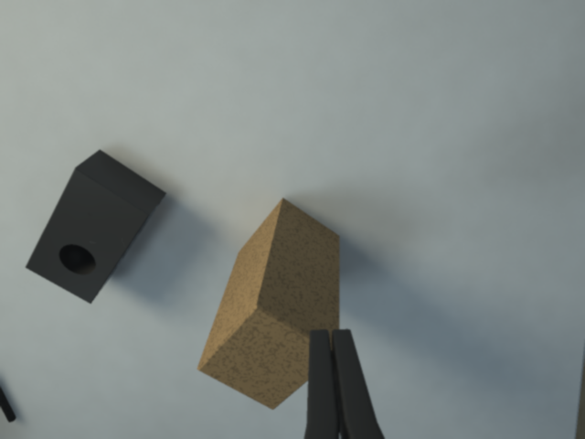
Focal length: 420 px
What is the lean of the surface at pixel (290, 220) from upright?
~0°

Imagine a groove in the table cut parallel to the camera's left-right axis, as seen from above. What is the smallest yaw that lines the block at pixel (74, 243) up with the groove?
~53°

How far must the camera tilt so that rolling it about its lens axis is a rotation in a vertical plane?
~59°

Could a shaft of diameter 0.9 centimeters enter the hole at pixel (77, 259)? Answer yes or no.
yes

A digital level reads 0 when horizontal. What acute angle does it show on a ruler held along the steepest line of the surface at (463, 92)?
~0°

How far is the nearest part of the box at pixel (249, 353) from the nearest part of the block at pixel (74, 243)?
~4.9 centimeters

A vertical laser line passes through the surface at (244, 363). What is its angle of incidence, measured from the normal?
~0°

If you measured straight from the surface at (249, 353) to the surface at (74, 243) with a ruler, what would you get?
~11.5 centimeters

